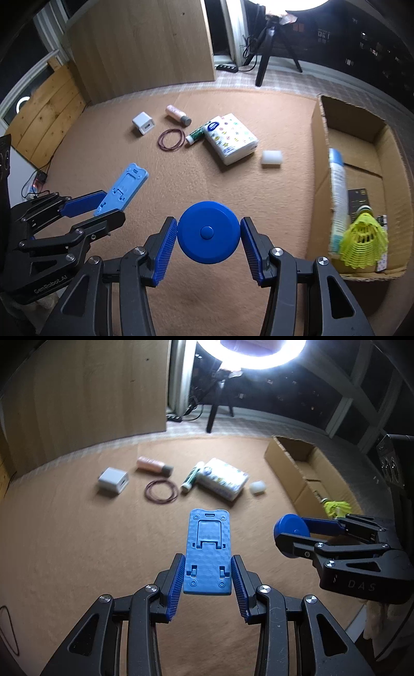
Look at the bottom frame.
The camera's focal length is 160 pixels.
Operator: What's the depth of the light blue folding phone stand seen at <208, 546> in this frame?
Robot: 12.7 cm
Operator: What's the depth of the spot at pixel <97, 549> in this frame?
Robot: 18.6 cm
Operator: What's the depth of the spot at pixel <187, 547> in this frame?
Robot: 12.7 cm
